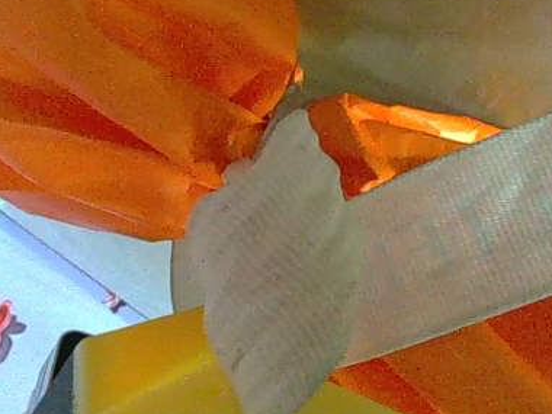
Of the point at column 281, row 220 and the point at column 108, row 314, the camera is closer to the point at column 281, row 220.
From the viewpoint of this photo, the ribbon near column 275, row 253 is 78 mm away.
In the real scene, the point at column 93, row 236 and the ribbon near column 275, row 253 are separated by 441 mm, point to point.
